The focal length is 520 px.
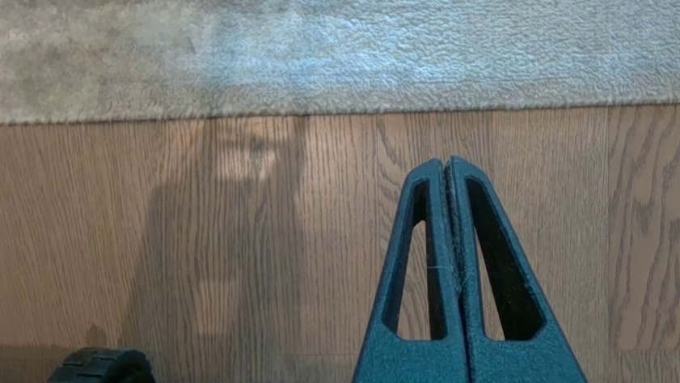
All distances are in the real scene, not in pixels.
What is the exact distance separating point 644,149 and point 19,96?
69.3 centimetres

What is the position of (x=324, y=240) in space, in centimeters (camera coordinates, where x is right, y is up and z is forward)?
(-1.6, -5.6, 59.1)

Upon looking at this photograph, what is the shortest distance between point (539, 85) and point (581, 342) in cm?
28.4

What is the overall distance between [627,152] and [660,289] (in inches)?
6.09

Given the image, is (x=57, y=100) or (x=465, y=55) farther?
(x=57, y=100)

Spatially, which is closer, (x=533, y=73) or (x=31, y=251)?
(x=533, y=73)

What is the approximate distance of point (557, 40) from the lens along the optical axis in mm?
534

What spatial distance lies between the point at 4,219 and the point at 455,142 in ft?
1.72

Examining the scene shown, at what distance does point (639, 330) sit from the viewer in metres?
0.54

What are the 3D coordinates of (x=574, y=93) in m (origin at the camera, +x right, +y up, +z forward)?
(0.250, 0.104, 0.534)

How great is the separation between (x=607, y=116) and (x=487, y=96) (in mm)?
132

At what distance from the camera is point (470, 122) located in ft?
1.83

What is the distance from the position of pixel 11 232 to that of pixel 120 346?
7.10 inches

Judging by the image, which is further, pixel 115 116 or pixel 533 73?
pixel 115 116

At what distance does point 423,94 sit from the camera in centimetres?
56.0

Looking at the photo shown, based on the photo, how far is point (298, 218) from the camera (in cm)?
59.4

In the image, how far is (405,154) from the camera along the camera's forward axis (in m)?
0.57

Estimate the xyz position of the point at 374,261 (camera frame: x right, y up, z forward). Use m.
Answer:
(0.039, -0.080, 0.583)

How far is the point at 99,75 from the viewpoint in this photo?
613 mm

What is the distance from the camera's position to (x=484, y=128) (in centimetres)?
55.5

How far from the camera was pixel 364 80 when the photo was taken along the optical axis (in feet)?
1.87
